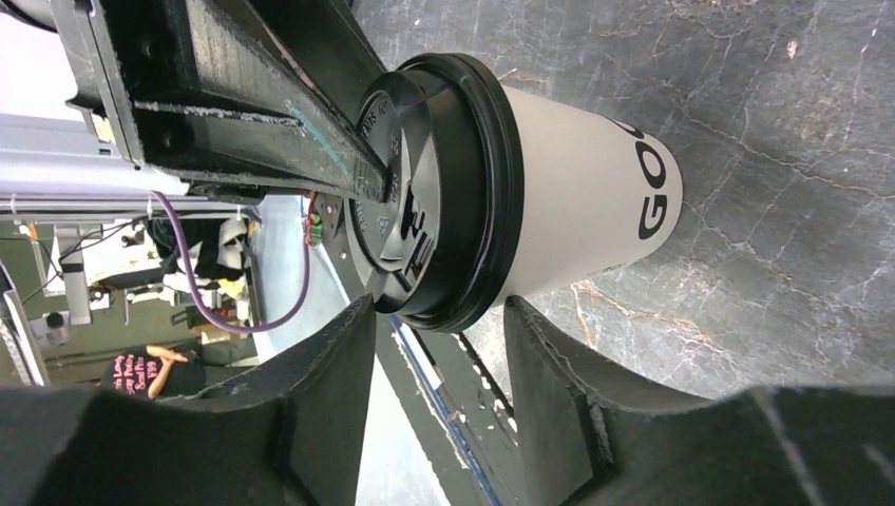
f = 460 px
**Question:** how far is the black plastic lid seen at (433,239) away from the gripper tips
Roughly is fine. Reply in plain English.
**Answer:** Close to 0.04 m.

